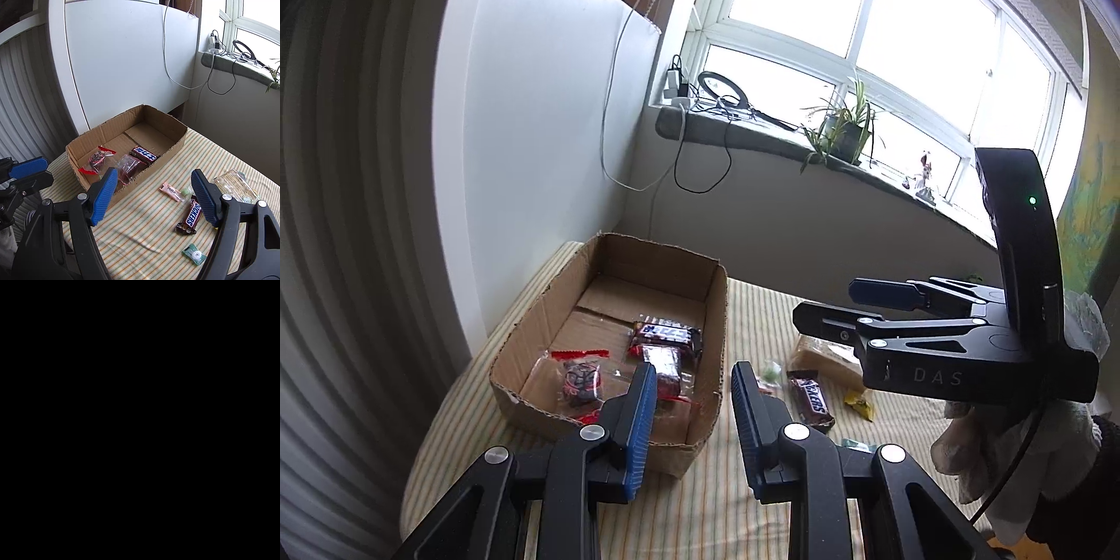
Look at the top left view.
**depth of point (208,196)
In centimeters, please.**
7.1 cm.

**From the camera, how far is the striped bench at pixel (144,226)? In centimeters, please.**
20.8 cm.

**Please compare point (200,182) and point (124,124) and say which is nearer to the camera.**
Point (200,182).

**how far apart the striped bench at pixel (144,226) and point (200,182)
In centimeters, please.**
18.1 cm.

**How distant is point (229,163) from point (176,124)? In centimeters, please.**
17.6 cm.

